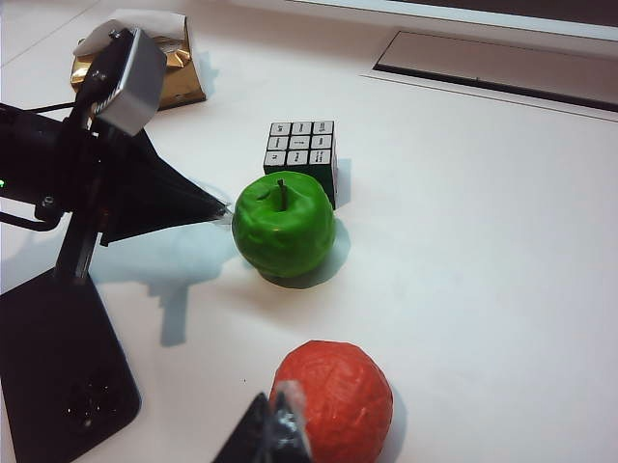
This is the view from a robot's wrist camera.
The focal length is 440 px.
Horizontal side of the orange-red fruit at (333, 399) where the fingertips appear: left
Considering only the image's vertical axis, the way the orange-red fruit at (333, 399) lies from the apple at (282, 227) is down.
